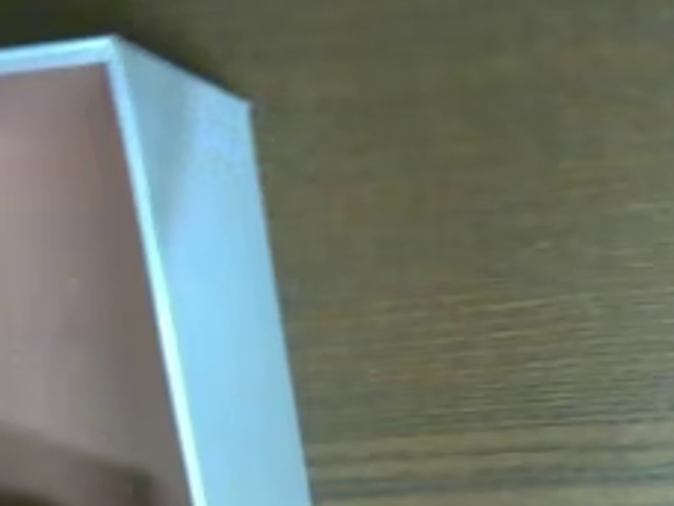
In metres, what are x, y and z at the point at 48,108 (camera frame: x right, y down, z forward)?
(-0.080, -0.041, 0.307)

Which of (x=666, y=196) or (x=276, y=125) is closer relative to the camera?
(x=666, y=196)

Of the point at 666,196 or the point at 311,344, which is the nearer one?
the point at 666,196

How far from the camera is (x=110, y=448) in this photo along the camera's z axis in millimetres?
310

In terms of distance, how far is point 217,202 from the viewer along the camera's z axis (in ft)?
0.838

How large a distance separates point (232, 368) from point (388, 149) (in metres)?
0.086

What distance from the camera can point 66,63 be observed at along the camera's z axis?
0.214 metres

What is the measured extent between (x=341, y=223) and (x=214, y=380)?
82 millimetres

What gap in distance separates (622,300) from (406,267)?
66mm

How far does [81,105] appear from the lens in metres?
0.308

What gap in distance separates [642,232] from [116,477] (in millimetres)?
177

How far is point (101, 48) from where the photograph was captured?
0.688 feet

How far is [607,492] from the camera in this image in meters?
0.280

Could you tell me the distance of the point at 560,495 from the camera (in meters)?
0.283

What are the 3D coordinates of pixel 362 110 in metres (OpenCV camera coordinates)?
(0.009, -0.041, 0.293)

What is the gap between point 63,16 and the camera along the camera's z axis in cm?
31.0

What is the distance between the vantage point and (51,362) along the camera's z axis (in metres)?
0.313

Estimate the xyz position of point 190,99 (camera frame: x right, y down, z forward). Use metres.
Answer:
(-0.033, -0.036, 0.249)

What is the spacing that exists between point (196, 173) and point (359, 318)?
0.075 m

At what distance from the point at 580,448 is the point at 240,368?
0.106 metres
